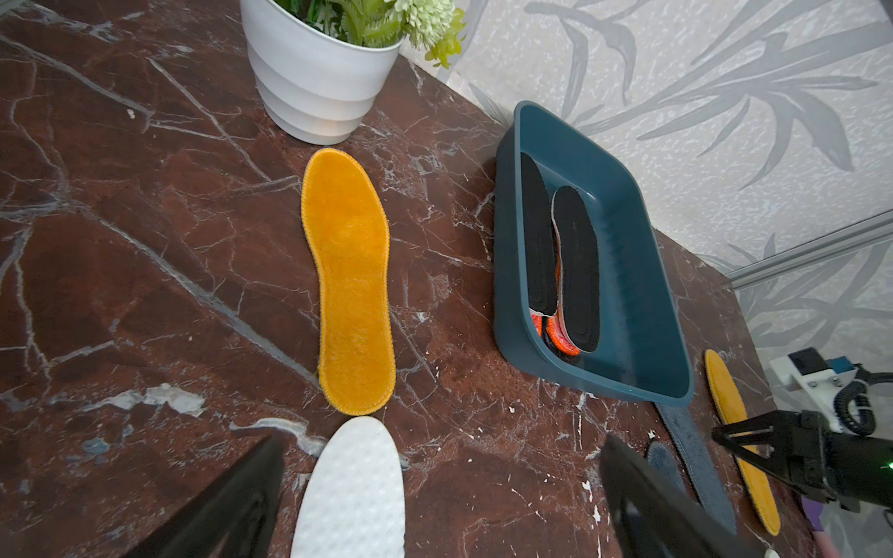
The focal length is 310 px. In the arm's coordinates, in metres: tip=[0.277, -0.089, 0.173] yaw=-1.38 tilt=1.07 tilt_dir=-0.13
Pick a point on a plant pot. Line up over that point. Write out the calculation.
Plant pot: pixel (321, 78)
Going straight down, the gripper lands at: (330, 462)
Gap right in the picture: about -0.067 m
Gap up in the picture: about 0.242 m
Picture right, in the arm's axes = (cos(yaw), sin(yaw)) = (cos(-1.38), sin(-1.38)) = (0.190, -0.982)
Picture up, in the arm's axes = (-sin(yaw), cos(yaw)) = (0.982, 0.190)
Move = gap right * picture right + gap up * picture up = -0.067 * (0.190, -0.982) + 0.242 * (0.982, 0.190) = (0.225, 0.112) m
Goal = tip + move = (0.277, -0.089) + (0.225, 0.112) = (0.502, 0.023) m
Distance to move = sqrt(0.225^2 + 0.112^2) = 0.251 m
Lined up before moving (within 0.02 m)? 0.251 >= 0.02, so no
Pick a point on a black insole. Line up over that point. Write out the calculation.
Black insole: pixel (578, 247)
Going straight down, the gripper lands at: (330, 462)
Gap right in the picture: about 0.269 m
Gap up in the picture: about 0.233 m
Picture right, in the arm's axes = (cos(yaw), sin(yaw)) = (cos(-1.38), sin(-1.38)) = (0.190, -0.982)
Picture up, in the arm's axes = (-sin(yaw), cos(yaw)) = (0.982, 0.190)
Move = gap right * picture right + gap up * picture up = 0.269 * (0.190, -0.982) + 0.233 * (0.982, 0.190) = (0.280, -0.220) m
Goal = tip + move = (0.277, -0.089) + (0.280, -0.220) = (0.557, -0.309) m
Distance to move = sqrt(0.280^2 + (-0.220)^2) = 0.356 m
Lined up before moving (within 0.02 m)? 0.356 >= 0.02, so no
